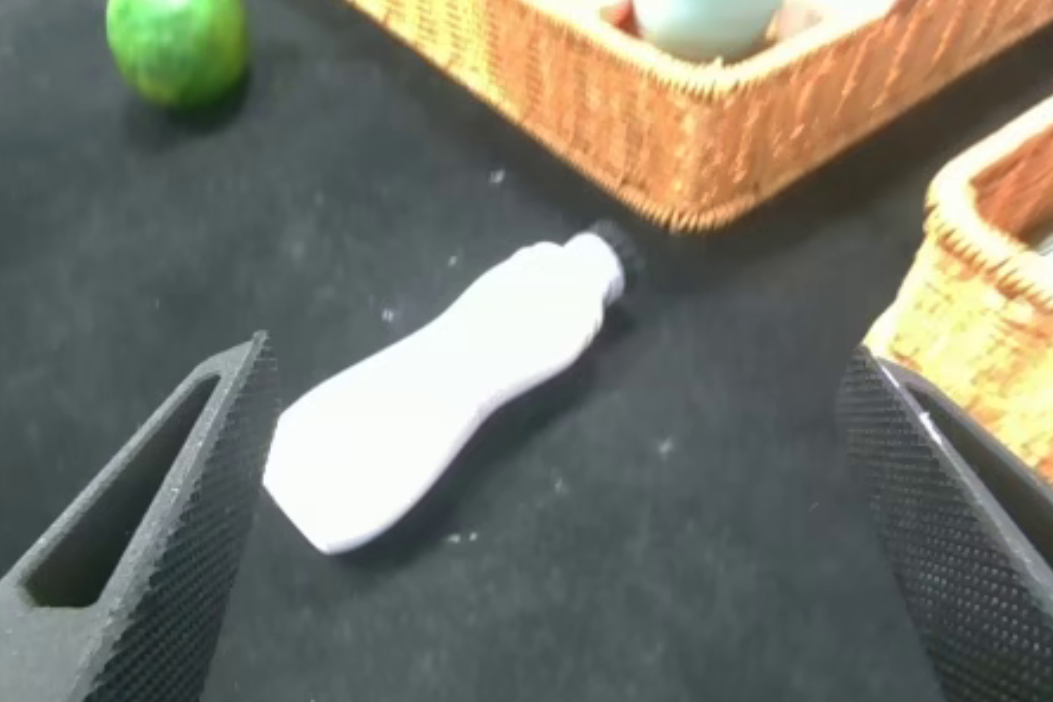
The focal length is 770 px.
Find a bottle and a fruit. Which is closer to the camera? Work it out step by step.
Bottle: at (435, 399), depth ≈ 23.9 cm
Fruit: at (174, 29), depth ≈ 36.0 cm
Comparison: 23.9 < 36.0
Answer: bottle
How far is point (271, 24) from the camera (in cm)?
45.0
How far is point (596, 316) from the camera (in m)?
0.265
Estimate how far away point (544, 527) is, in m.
0.242
